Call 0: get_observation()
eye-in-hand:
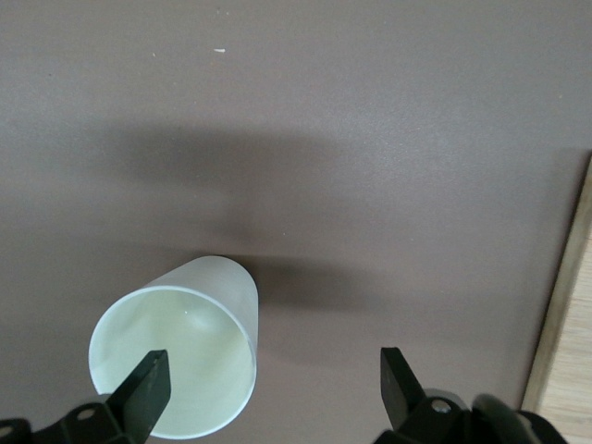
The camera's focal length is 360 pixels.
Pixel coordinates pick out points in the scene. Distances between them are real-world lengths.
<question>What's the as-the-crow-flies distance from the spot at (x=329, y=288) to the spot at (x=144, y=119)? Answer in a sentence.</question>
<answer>The vector from the spot at (x=329, y=288) to the spot at (x=144, y=119) has a length of 0.156 m.</answer>
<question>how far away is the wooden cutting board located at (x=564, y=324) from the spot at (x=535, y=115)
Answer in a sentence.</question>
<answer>distance from the spot at (x=535, y=115) to the wooden cutting board located at (x=564, y=324) is roughly 0.128 m</answer>
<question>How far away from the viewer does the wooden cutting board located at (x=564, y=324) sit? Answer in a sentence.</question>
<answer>The camera sees the wooden cutting board located at (x=564, y=324) at a depth of 0.218 m.</answer>
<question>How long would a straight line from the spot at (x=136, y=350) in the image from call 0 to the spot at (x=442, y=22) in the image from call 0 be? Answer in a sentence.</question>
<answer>The actual distance between the spot at (x=136, y=350) in the image from call 0 and the spot at (x=442, y=22) in the image from call 0 is close to 0.244 m.</answer>
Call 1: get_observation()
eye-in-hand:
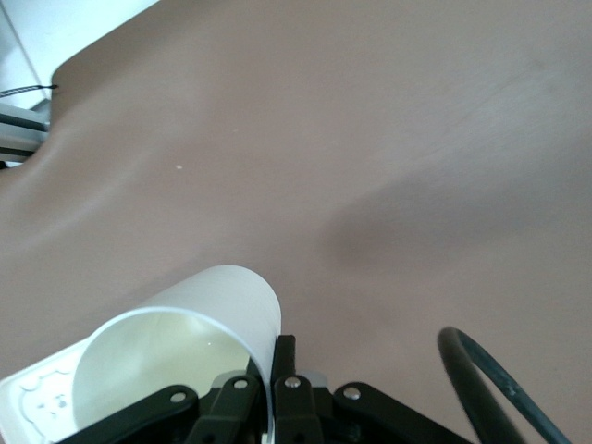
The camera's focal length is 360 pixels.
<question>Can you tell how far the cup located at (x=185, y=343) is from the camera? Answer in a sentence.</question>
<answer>Measured from the camera, the cup located at (x=185, y=343) is 0.189 m away.</answer>
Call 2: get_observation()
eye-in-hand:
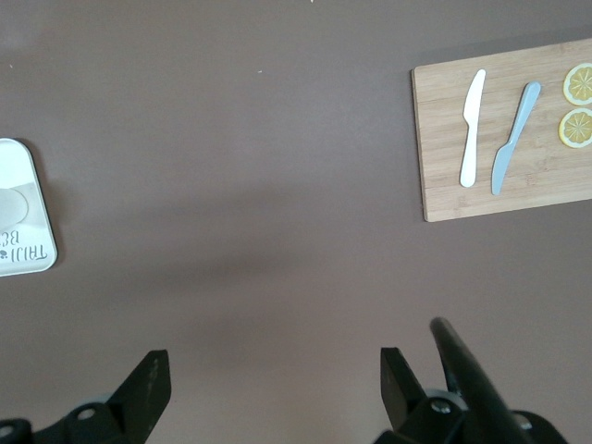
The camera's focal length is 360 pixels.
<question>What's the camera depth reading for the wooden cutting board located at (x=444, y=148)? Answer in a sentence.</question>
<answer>Relative to the camera, the wooden cutting board located at (x=444, y=148) sits at a depth of 0.548 m.</answer>
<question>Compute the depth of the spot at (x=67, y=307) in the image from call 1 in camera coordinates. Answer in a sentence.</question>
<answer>Along the camera's viewing axis, the spot at (x=67, y=307) in the image from call 1 is 0.370 m out.</answer>
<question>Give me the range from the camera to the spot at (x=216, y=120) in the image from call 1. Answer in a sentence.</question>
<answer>The depth of the spot at (x=216, y=120) in the image from call 1 is 0.326 m.</answer>
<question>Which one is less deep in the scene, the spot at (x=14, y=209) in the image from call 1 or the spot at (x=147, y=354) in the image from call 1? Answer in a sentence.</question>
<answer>In the depth comparison of the spot at (x=14, y=209) in the image from call 1 and the spot at (x=147, y=354) in the image from call 1, the closer one is the spot at (x=147, y=354) in the image from call 1.</answer>
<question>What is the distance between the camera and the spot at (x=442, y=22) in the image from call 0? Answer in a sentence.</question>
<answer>Along the camera's viewing axis, the spot at (x=442, y=22) in the image from call 0 is 0.200 m out.</answer>
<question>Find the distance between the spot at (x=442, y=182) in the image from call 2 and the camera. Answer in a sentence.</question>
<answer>The spot at (x=442, y=182) in the image from call 2 sits 0.559 m from the camera.</answer>
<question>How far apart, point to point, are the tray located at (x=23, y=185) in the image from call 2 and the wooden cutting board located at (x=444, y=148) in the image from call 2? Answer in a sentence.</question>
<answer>Between the tray located at (x=23, y=185) in the image from call 2 and the wooden cutting board located at (x=444, y=148) in the image from call 2, the distance is 0.677 m.</answer>
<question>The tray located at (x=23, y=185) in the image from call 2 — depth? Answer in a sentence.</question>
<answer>From where the picture was taken, the tray located at (x=23, y=185) in the image from call 2 is about 0.579 m away.</answer>
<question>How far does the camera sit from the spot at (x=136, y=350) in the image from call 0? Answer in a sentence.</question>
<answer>The spot at (x=136, y=350) in the image from call 0 appears at a camera distance of 0.184 m.</answer>
